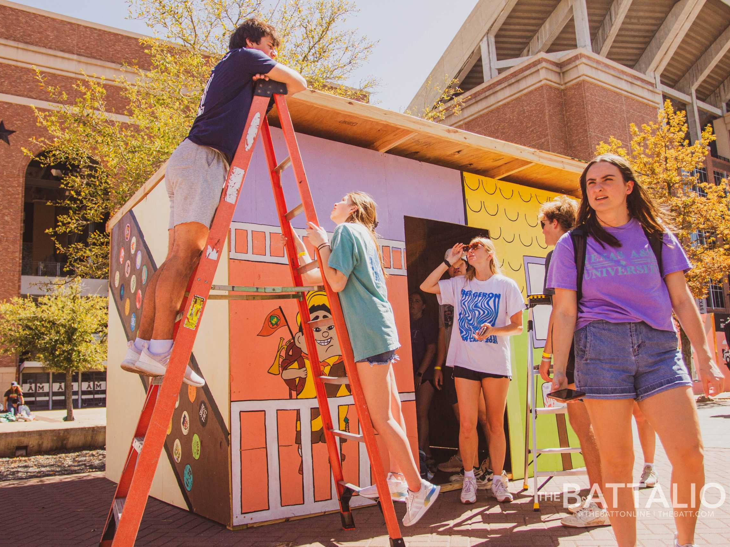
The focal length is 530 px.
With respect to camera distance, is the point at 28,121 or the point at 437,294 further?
the point at 28,121

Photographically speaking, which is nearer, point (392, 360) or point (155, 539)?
point (392, 360)

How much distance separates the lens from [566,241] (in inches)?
103

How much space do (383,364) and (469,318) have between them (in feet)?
6.27

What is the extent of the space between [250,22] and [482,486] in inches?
166

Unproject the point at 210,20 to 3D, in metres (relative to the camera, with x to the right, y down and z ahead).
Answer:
(-3.21, -5.26, 10.98)

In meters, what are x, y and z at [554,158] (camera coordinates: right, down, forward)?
(2.10, -1.28, 5.88)

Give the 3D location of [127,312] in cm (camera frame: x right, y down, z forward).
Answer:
(-269, 45, 598)

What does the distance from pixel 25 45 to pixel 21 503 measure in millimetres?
28170

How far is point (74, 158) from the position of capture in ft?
40.0

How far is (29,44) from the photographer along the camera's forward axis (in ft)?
86.6

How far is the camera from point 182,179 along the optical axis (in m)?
2.57

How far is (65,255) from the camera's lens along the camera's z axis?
101ft

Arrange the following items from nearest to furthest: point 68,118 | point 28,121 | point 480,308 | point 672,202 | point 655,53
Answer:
point 480,308, point 68,118, point 672,202, point 28,121, point 655,53

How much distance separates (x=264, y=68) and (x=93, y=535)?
3552mm

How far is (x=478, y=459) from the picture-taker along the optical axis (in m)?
5.56

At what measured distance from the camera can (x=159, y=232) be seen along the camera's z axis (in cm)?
505

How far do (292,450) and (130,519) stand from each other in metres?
2.07

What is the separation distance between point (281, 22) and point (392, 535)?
11231 mm

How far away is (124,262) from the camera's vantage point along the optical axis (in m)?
6.17

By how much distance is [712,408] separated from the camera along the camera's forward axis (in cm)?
1260

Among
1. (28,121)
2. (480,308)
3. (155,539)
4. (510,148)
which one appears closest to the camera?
(155,539)

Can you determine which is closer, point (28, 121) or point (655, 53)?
point (28, 121)
